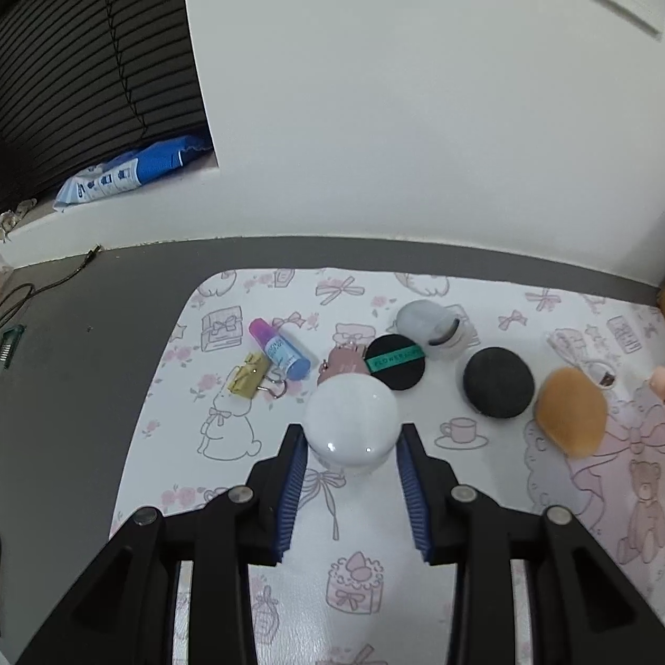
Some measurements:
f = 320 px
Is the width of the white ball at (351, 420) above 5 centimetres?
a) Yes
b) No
b
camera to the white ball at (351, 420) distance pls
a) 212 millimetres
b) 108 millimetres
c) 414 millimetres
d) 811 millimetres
b
